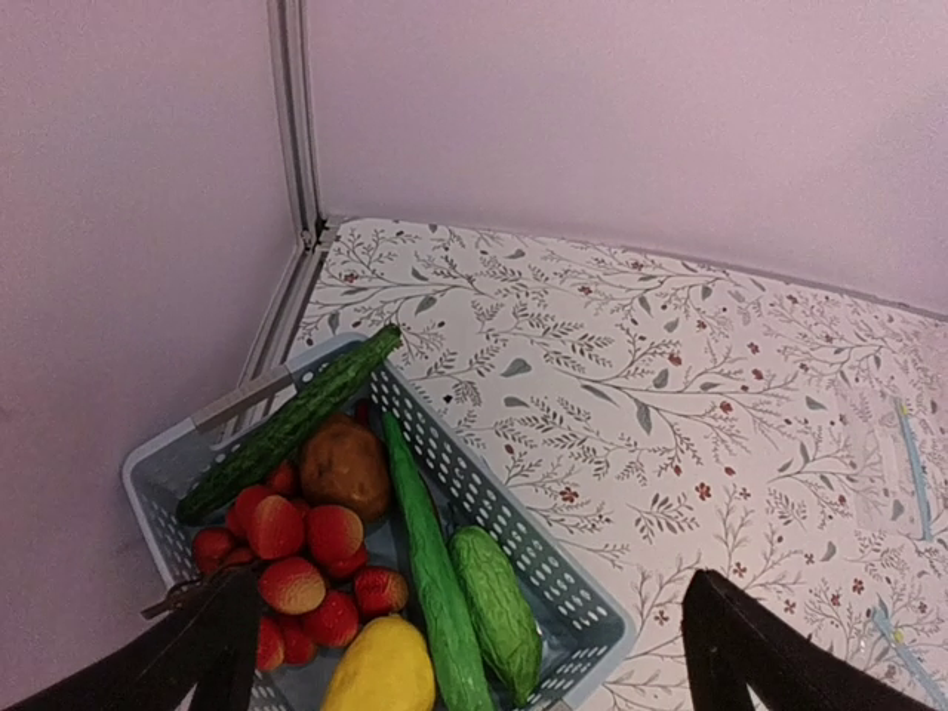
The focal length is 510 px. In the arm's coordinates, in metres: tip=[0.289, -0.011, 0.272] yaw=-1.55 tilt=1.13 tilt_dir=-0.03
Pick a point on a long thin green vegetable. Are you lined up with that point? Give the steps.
Long thin green vegetable: pixel (425, 557)
Spot straight below the gripper: (434, 666)
Offset right in the picture ≈ -0.008 m
Offset up in the picture ≈ 0.071 m
Picture right, in the arm's axes = (cos(yaw), sin(yaw)) = (cos(-1.55), sin(-1.55)) = (0.021, -1.000)
Picture up, in the arm's axes = (-sin(yaw), cos(yaw)) = (1.000, 0.021)
Move = offset right × picture right + offset up × picture up = -0.008 × (0.021, -1.000) + 0.071 × (1.000, 0.021) = (0.071, 0.009) m
Goal = tip + move = (0.289, -0.011) + (0.071, 0.009) = (0.360, -0.002) m
Length of the move = √(0.071² + 0.009²) = 0.072 m
Lined up (within 0.02 m)? 0.072 ≥ 0.02, so no
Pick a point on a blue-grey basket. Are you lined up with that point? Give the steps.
Blue-grey basket: pixel (505, 510)
Spot straight below the gripper: (434, 666)
Offset right in the picture ≈ 0.043 m
Offset up in the picture ≈ 0.099 m
Picture right, in the arm's axes = (cos(yaw), sin(yaw)) = (cos(-1.55), sin(-1.55)) = (0.021, -1.000)
Picture up, in the arm's axes = (-sin(yaw), cos(yaw)) = (1.000, 0.021)
Move = offset right × picture right + offset up × picture up = 0.043 × (0.021, -1.000) + 0.099 × (1.000, 0.021) = (0.100, -0.041) m
Goal = tip + move = (0.289, -0.011) + (0.100, -0.041) = (0.389, -0.052) m
Length of the move = √(0.100² + (-0.041)²) = 0.108 m
Lined up (within 0.02 m)? 0.108 ≥ 0.02, so no
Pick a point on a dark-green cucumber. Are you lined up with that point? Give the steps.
Dark-green cucumber: pixel (289, 424)
Spot straight below the gripper: (434, 666)
Offset right in the picture ≈ -0.106 m
Offset up in the picture ≈ 0.151 m
Picture right, in the arm's axes = (cos(yaw), sin(yaw)) = (cos(-1.55), sin(-1.55)) = (0.021, -1.000)
Picture up, in the arm's axes = (-sin(yaw), cos(yaw)) = (1.000, 0.021)
Move = offset right × picture right + offset up × picture up = -0.106 × (0.021, -1.000) + 0.151 × (1.000, 0.021) = (0.149, 0.109) m
Goal = tip + move = (0.289, -0.011) + (0.149, 0.109) = (0.438, 0.098) m
Length of the move = √(0.149² + 0.109²) = 0.185 m
Lined up (within 0.02 m)? 0.185 ≥ 0.02, so no
